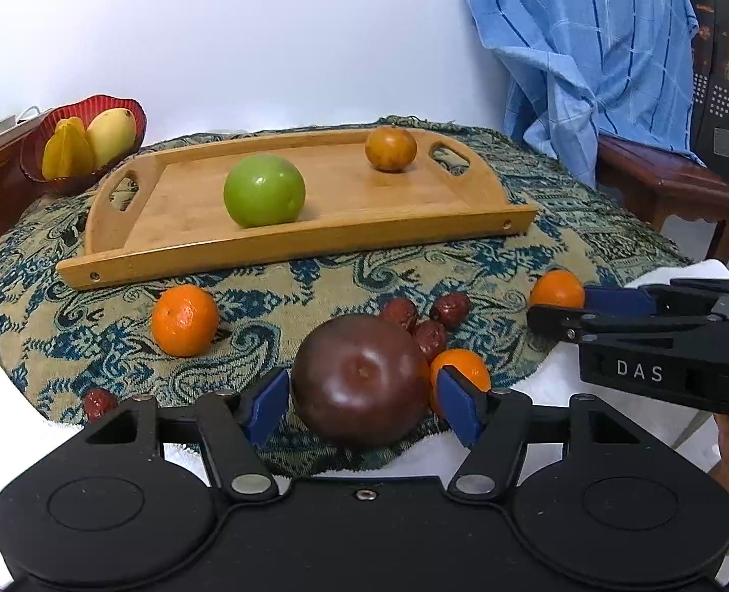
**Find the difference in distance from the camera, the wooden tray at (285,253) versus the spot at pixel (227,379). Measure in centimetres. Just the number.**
6.6

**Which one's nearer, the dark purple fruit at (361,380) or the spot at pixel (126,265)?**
dark purple fruit at (361,380)

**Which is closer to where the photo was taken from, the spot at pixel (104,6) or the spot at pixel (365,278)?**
spot at pixel (365,278)

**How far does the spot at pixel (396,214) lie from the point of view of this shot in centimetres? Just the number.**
26.7

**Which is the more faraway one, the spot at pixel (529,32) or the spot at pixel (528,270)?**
spot at pixel (529,32)

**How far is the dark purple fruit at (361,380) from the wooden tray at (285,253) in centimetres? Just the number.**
13.7

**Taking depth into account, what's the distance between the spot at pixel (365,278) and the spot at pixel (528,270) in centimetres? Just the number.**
12.7

